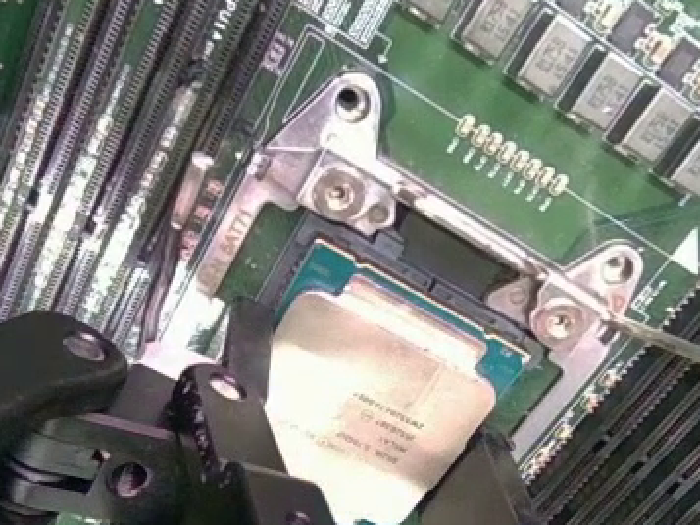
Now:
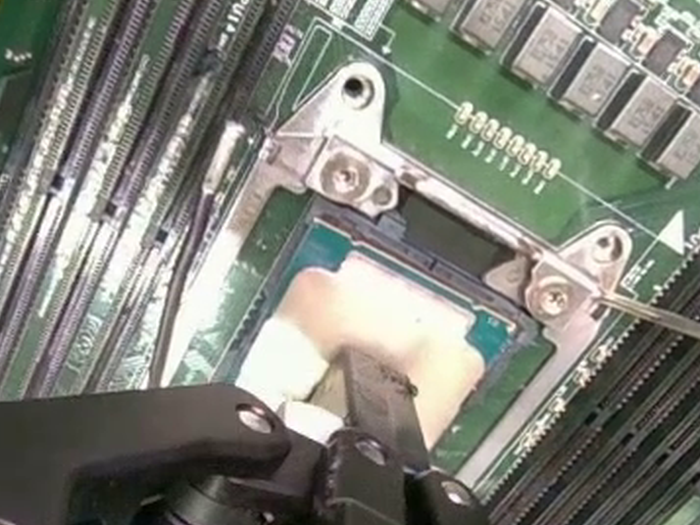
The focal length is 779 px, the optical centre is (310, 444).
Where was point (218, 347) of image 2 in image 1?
hidden
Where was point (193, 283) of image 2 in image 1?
[179, 304]
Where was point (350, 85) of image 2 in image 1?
[344, 96]
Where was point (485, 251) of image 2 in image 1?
[487, 271]
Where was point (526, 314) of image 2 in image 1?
[531, 337]
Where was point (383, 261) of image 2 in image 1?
[386, 284]
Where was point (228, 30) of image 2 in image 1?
[214, 38]
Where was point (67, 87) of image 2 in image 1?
[44, 98]
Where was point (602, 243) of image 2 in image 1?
[612, 263]
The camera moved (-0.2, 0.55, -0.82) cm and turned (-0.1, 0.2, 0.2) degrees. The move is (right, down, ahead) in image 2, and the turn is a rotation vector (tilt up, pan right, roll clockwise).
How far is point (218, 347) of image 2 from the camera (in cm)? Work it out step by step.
In image 1: hidden, so can't triangulate
Estimated depth ~ 16.1 cm
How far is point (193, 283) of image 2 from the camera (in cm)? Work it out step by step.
In image 1: (179, 304)
Lens distortion: small
With the camera's turn undone = (179, 304) rotated by (0.1, -0.2, -0.2) degrees = (176, 303)
Shift in y = 303 - 283 = 20 px
Pixels from centre = 303 - 444 = -141 px
Depth = (focal length * move down - pixels from centre * move ahead) / shift = (779 * 0.55 - (-141) * (-0.82)) / 20 = (428.45 - 115.62) / 20 = 312.83 / 20 = 15.6 cm
